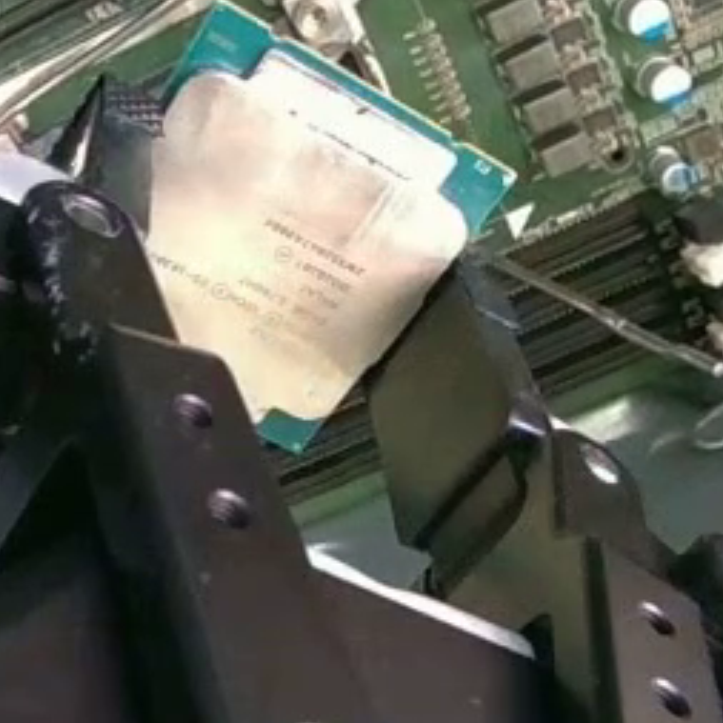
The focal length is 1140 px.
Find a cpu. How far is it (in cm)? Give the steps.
Location: (312, 261)
Edge pixels: (156, 104), (409, 322)
Apparent size = √((409 − 156)² + (322 − 104)²) = 334 px
Physical size ≈ 4.6 cm
Depth = focal length × physical size ÷ apparent size = 1140 × 4.6 ÷ 334 = 15.7 cm
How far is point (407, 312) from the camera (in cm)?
15.5
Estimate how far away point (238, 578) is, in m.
0.075
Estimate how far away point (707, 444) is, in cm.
24.3
